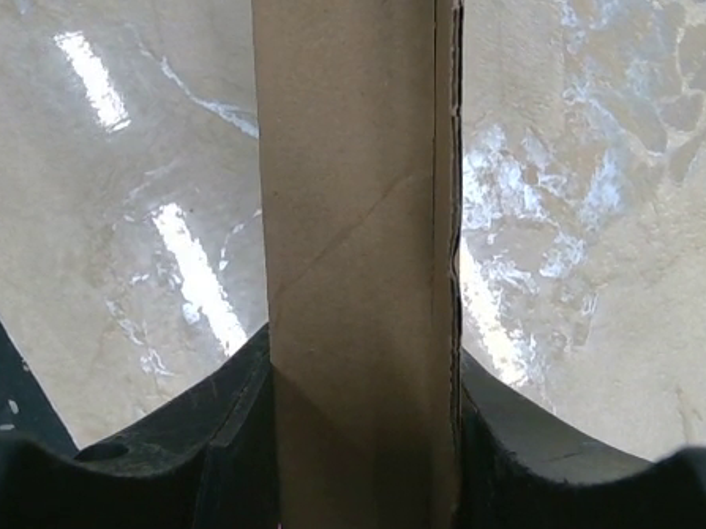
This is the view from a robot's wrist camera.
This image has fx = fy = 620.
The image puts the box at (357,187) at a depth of 10.6 cm.
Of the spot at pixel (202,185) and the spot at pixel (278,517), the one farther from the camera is the spot at pixel (202,185).
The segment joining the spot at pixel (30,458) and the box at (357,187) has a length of 7.5 cm.
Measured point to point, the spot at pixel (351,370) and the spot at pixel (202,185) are 14.8 cm apart.
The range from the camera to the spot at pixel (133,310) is 24.6 cm.
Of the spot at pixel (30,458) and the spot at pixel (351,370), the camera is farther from the spot at pixel (351,370).
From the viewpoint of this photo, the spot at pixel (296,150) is 10.6 cm away.
